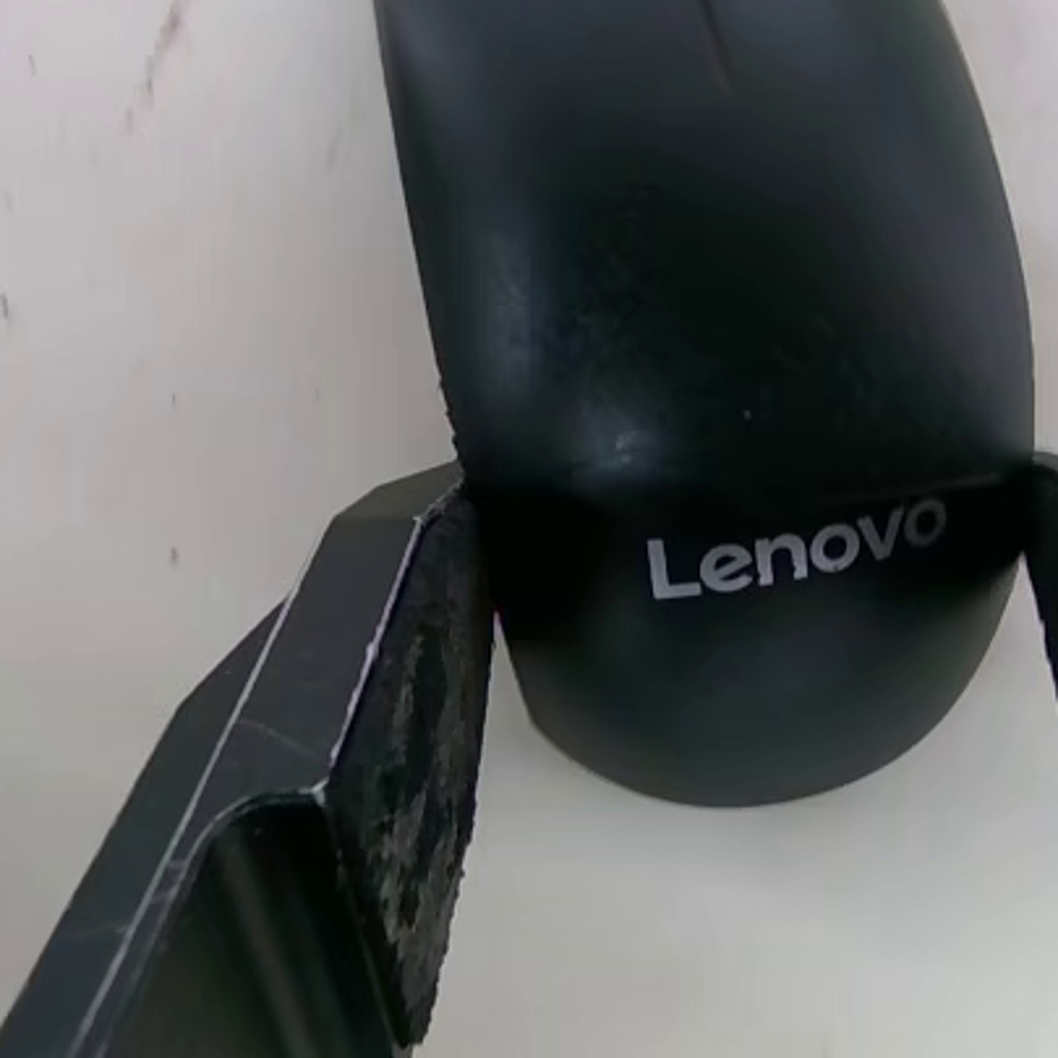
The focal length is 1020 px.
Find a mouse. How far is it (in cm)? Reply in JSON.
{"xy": [717, 249], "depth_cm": 8.4}
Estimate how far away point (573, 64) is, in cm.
8.8
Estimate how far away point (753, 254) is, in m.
0.084
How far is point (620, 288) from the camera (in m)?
0.084
